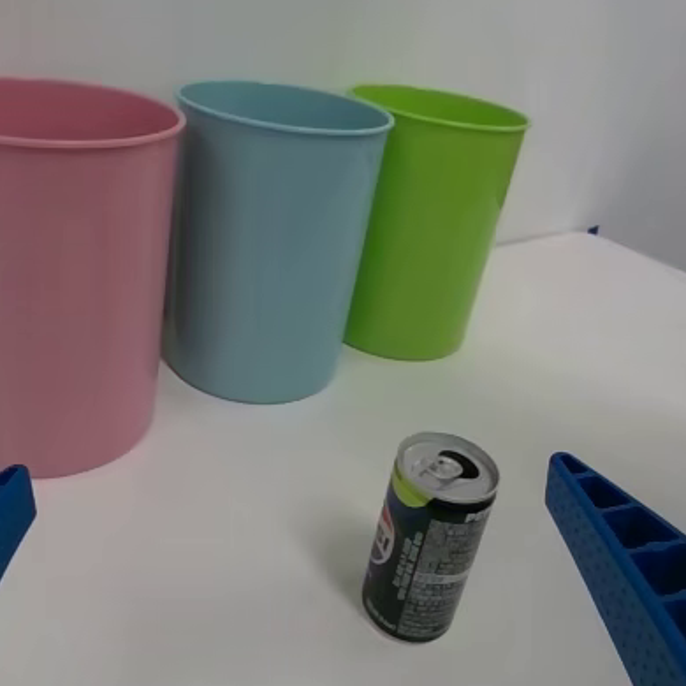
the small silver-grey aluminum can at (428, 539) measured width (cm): 5.1
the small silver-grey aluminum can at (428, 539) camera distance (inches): 13.3
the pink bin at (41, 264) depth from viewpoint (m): 0.377
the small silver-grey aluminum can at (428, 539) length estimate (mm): 112
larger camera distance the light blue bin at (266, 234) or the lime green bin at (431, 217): lime green bin
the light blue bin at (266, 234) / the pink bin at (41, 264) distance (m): 0.162
